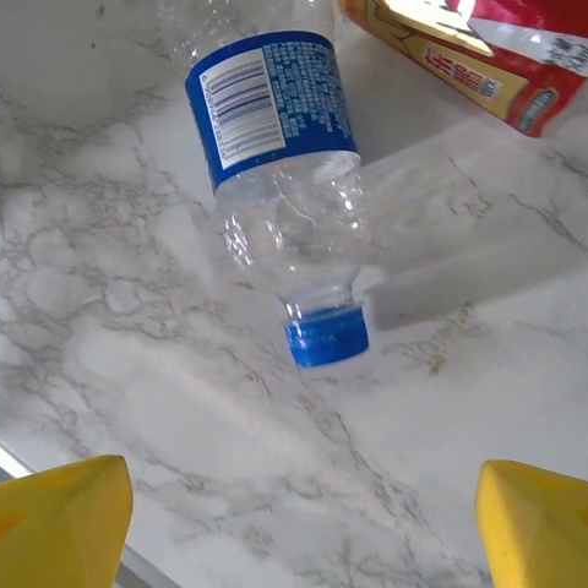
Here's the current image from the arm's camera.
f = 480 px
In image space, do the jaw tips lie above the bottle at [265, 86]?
nope
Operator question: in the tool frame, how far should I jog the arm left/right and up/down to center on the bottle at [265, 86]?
0.5 in to the left, 2.7 in up
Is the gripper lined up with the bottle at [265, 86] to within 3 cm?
nope
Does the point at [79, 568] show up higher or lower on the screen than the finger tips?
lower
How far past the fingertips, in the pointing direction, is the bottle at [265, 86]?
3.9 in
